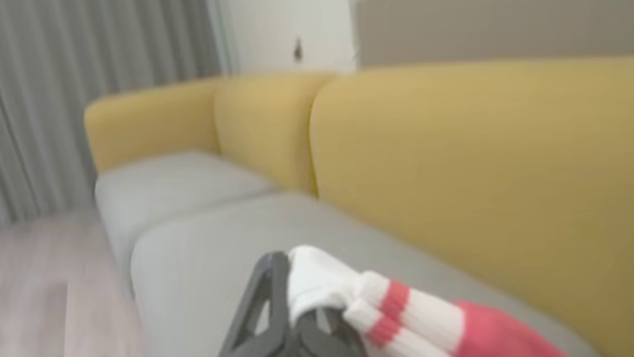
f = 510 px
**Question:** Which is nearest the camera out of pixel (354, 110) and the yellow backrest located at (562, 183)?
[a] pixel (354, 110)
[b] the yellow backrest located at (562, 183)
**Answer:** [b]

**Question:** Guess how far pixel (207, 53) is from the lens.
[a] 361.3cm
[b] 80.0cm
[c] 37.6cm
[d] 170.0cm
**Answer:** [a]

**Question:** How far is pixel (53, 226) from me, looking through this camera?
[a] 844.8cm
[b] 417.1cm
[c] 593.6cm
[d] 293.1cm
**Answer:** [d]

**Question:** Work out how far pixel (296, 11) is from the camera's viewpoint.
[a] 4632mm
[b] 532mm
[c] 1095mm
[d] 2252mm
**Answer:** [d]

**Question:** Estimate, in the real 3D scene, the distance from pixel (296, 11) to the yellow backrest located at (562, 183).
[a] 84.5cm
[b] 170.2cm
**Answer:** [b]

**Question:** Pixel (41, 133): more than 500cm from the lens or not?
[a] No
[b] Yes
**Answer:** [a]

